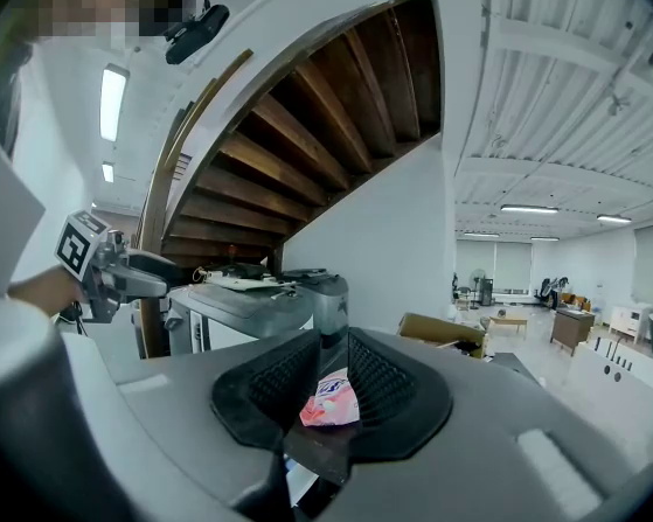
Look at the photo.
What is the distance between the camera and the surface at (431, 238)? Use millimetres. It's roughly 1370 millimetres from the lens.
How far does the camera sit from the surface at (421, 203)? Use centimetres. It's roughly 138.0 centimetres from the lens.
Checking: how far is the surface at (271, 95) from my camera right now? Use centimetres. The camera is 68.3 centimetres from the surface at (271, 95).
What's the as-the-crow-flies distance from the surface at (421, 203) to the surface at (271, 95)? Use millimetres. About 1387 millimetres, straight-line.
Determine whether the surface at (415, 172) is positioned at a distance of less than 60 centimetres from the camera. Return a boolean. false
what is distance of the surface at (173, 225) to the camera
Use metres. Its depth is about 1.041 metres.
